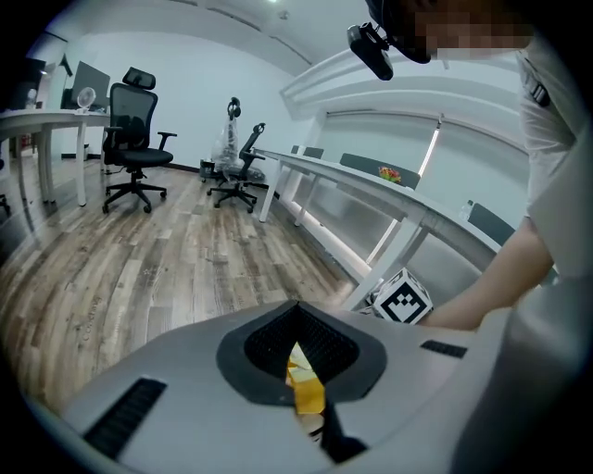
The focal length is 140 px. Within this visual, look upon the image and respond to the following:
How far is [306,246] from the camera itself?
142.9 cm

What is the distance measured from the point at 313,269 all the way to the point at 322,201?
1.182 metres

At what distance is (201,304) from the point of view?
0.522 metres

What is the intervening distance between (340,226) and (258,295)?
1.325 meters

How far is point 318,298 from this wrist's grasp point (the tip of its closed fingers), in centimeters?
84.1

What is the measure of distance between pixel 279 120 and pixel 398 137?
2.284m

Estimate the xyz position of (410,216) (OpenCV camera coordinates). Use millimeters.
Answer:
(403, -61, 416)

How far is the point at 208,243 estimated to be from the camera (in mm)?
879

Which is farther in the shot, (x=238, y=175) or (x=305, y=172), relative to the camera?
(x=305, y=172)

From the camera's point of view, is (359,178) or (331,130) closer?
(359,178)

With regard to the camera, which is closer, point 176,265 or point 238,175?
point 176,265

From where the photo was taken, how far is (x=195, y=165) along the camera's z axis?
2156 millimetres

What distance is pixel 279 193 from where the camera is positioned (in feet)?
8.824

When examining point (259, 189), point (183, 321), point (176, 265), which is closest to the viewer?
point (183, 321)

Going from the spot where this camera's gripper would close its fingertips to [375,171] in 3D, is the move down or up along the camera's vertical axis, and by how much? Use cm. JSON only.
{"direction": "up", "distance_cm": 57.3}

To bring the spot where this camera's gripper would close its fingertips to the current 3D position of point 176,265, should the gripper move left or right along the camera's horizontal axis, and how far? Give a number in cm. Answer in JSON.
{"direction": "left", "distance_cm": 66.6}

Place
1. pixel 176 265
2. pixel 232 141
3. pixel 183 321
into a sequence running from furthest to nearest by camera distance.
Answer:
pixel 232 141
pixel 176 265
pixel 183 321

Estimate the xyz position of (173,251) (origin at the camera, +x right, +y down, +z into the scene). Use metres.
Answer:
(-0.742, 0.109, 0.682)

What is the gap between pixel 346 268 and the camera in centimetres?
132.1

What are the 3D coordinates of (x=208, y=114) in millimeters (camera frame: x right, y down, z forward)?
(-1549, -2101, 1776)

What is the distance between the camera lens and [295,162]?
102.5 cm

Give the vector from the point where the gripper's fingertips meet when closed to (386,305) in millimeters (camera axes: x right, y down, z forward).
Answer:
(118, 49, 55)

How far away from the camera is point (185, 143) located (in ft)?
6.101

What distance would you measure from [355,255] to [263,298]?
1.136 m

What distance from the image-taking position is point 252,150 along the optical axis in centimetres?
206.9

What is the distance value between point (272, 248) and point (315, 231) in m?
0.774

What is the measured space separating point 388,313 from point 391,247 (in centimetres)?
39.8
